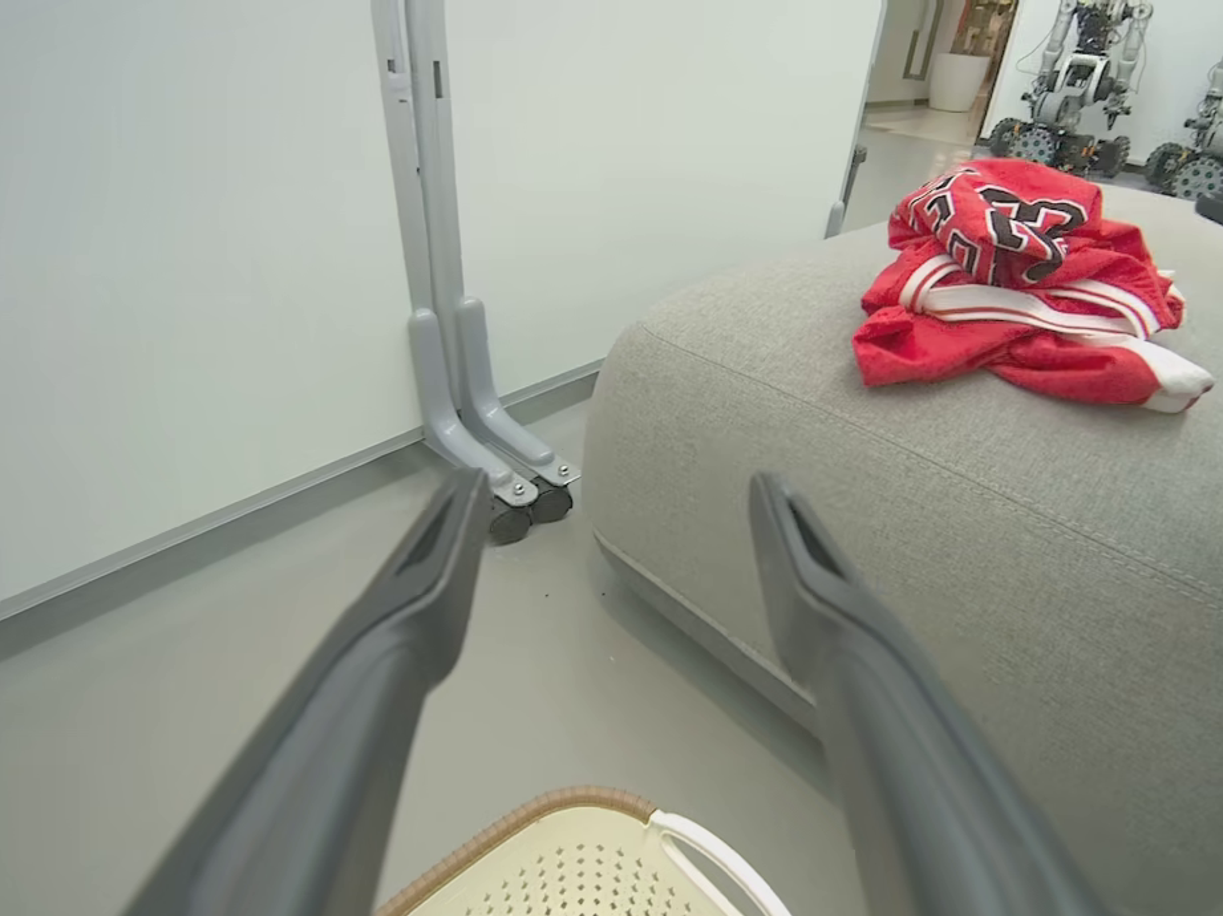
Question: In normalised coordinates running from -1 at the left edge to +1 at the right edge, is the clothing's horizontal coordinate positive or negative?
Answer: positive

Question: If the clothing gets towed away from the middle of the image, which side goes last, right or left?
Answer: left

